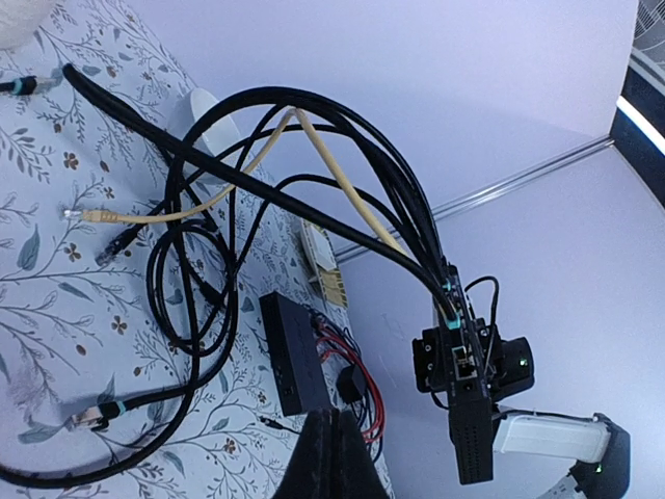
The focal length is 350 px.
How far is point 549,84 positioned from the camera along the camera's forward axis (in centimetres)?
65.1

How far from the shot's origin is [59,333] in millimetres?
172

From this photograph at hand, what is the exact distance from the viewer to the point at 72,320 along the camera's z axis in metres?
0.185

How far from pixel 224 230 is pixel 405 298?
1.903 ft

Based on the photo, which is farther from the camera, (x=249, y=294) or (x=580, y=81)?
(x=580, y=81)

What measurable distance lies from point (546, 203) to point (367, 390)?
0.695 metres

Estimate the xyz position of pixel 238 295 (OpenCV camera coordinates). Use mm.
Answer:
(-102, 57, 386)

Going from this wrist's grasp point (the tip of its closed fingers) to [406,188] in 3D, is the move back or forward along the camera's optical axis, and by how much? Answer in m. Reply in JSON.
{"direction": "forward", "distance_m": 0.134}

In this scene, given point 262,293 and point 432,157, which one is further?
point 432,157

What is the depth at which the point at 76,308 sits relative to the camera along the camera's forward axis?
0.192 m

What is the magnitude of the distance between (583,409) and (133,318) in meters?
0.858

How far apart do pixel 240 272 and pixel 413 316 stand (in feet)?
1.803

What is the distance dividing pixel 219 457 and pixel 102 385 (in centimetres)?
12.6

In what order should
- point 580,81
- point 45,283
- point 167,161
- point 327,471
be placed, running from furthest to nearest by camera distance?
point 580,81, point 167,161, point 45,283, point 327,471

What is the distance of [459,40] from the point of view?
0.545m

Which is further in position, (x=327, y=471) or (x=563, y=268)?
(x=563, y=268)

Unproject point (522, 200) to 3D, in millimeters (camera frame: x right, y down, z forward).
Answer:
(541, -125, 890)

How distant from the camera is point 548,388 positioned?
0.651 metres

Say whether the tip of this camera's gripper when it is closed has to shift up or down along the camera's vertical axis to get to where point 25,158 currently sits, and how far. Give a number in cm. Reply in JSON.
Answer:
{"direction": "up", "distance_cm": 11.3}

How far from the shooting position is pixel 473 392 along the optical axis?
0.188m

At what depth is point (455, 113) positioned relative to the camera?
691 mm

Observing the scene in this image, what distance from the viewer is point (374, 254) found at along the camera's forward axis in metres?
0.991

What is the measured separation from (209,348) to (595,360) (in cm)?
81.1

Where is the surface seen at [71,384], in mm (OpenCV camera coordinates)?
(-157, 85, 164)

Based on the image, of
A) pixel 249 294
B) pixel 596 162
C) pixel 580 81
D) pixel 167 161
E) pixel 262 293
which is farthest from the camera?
pixel 596 162

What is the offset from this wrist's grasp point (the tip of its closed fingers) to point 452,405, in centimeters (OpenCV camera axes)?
(7.4, 4.5, 9.6)

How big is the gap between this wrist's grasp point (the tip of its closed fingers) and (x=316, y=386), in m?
0.378
